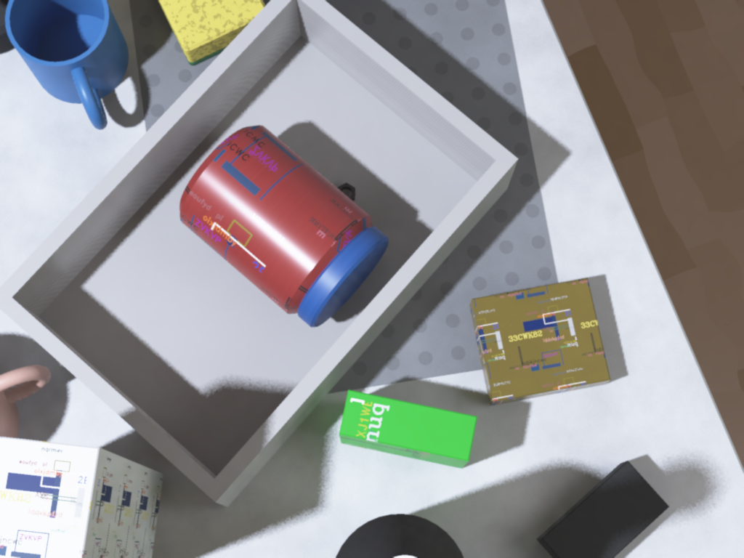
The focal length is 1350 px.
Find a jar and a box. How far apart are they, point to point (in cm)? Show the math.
Jar: at (282, 224), depth: about 87.8 cm
Box: at (539, 341), depth: about 92.7 cm
Difference across the image: about 19.0 cm
Depth difference = 92.7 - 87.8 = 4.9 cm
Total distance = sqrt(difference across the image^2 + depth difference^2) = sqrt(19.0^2 + 4.9^2) = 19.6 cm
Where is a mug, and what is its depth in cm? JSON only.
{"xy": [67, 41], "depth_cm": 99.5}
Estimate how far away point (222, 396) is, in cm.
94.2
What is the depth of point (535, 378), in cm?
92.1
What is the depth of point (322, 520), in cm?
92.9
